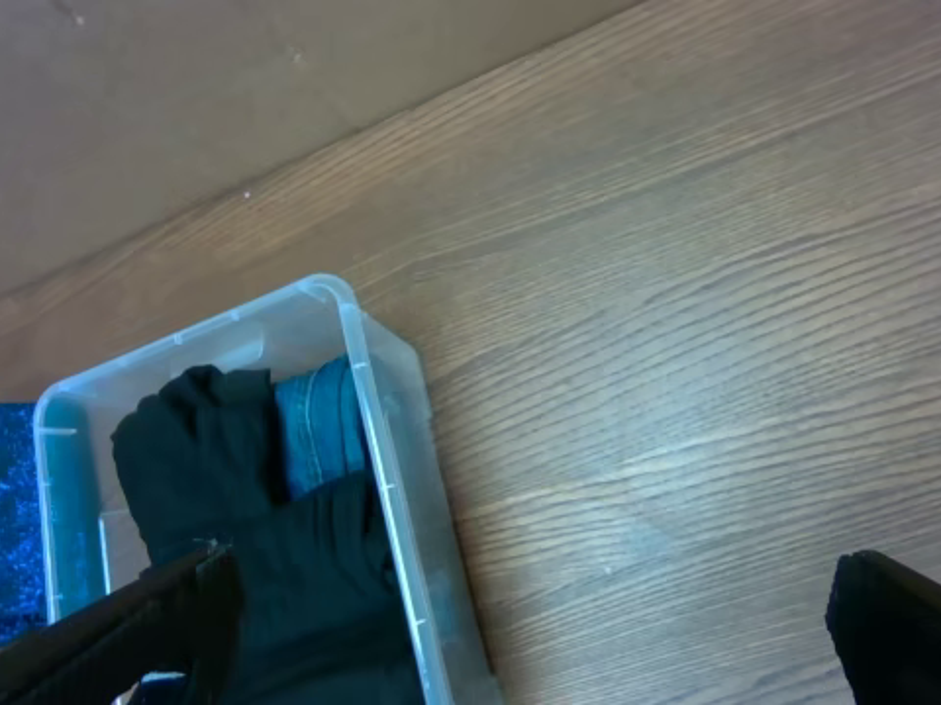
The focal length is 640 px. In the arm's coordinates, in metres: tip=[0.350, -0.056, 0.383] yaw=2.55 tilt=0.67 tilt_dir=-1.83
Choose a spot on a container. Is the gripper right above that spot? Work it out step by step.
Container: pixel (298, 326)
Going straight down, the gripper lands at: (671, 498)
Offset right in the picture ≈ -0.258 m
Offset up in the picture ≈ 0.122 m
Picture right, in the arm's axes = (cos(yaw), sin(yaw)) = (cos(2.55), sin(2.55)) = (-0.830, 0.558)
Picture up, in the arm's axes = (-sin(yaw), cos(yaw)) = (-0.558, -0.830)
Move = offset right * picture right + offset up * picture up = -0.258 * (-0.830, 0.558) + 0.122 * (-0.558, -0.830) = (0.146, -0.245) m
Goal = tip + move = (0.350, -0.056) + (0.146, -0.245) = (0.496, -0.301) m
Length of the move = sqrt(0.146^2 + (-0.245)^2) = 0.285 m
Lined up (within 0.02 m)? 0.285 >= 0.02, so no
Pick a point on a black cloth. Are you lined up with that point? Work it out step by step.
Black cloth: pixel (326, 639)
Going straight down, the gripper lands at: (671, 498)
Offset right in the picture ≈ -0.217 m
Offset up in the picture ≈ -0.090 m
Picture right, in the arm's axes = (cos(yaw), sin(yaw)) = (cos(2.55), sin(2.55)) = (-0.830, 0.558)
Picture up, in the arm's axes = (-sin(yaw), cos(yaw)) = (-0.558, -0.830)
Move = offset right * picture right + offset up * picture up = -0.217 * (-0.830, 0.558) + (-0.090) * (-0.558, -0.830) = (0.230, -0.046) m
Goal = tip + move = (0.350, -0.056) + (0.230, -0.046) = (0.580, -0.102) m
Length of the move = sqrt(0.230^2 + (-0.046)^2) = 0.235 m
Lined up (within 0.02 m)? 0.235 >= 0.02, so no
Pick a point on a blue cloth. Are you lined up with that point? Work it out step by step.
Blue cloth: pixel (316, 398)
Going straight down, the gripper lands at: (671, 498)
Offset right in the picture ≈ -0.251 m
Offset up in the picture ≈ 0.071 m
Picture right, in the arm's axes = (cos(yaw), sin(yaw)) = (cos(2.55), sin(2.55)) = (-0.830, 0.558)
Picture up, in the arm's axes = (-sin(yaw), cos(yaw)) = (-0.558, -0.830)
Move = offset right * picture right + offset up * picture up = -0.251 * (-0.830, 0.558) + 0.071 * (-0.558, -0.830) = (0.169, -0.199) m
Goal = tip + move = (0.350, -0.056) + (0.169, -0.199) = (0.519, -0.255) m
Length of the move = sqrt(0.169^2 + (-0.199)^2) = 0.261 m
Lined up (within 0.02 m)? 0.261 >= 0.02, so no
